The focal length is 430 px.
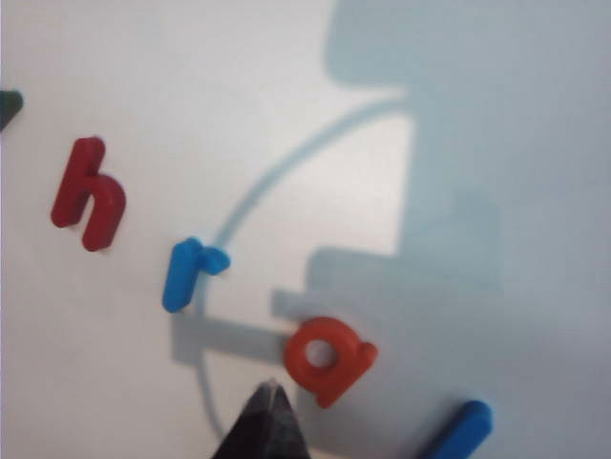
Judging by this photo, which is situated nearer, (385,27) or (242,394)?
(385,27)

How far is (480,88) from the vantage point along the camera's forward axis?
98mm

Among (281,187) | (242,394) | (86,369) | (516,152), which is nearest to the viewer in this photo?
(516,152)

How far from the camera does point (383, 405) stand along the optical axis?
12.4 cm

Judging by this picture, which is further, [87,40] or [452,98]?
[87,40]

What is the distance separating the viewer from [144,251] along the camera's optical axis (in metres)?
0.14

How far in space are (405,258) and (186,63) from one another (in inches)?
3.14

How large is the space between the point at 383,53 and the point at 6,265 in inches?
6.10

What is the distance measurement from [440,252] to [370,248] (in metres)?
0.02

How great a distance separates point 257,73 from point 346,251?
0.05 meters

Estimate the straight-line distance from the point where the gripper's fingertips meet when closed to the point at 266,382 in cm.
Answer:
4.1

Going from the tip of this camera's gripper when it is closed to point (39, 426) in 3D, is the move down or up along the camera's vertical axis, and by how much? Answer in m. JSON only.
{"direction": "down", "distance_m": 0.044}

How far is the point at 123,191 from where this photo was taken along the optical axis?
0.14 metres

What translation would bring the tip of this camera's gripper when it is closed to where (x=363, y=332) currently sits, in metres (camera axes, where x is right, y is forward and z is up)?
(0.023, 0.025, 0.008)

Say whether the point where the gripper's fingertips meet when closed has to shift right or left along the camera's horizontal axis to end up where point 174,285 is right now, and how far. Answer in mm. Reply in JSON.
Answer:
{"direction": "left", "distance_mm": 32}

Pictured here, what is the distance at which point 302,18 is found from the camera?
0.352 feet

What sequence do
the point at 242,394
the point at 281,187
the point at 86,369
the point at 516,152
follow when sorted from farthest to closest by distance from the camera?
the point at 86,369 → the point at 242,394 → the point at 281,187 → the point at 516,152

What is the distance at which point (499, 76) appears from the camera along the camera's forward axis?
9.6 centimetres

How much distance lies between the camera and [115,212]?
0.441 feet

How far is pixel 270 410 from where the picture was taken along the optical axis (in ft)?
0.30

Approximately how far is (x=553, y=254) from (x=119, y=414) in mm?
153

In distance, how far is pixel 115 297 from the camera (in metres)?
0.15

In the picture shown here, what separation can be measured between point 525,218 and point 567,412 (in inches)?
1.98

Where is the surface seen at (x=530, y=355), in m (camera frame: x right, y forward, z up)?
(0.054, 0.107, -0.031)

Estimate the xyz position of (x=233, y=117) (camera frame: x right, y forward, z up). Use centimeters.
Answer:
(-2.1, 11.9, 3.0)

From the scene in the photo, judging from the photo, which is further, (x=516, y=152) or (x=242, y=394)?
(x=242, y=394)

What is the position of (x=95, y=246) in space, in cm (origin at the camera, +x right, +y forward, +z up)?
(-6.7, 13.7, -0.6)
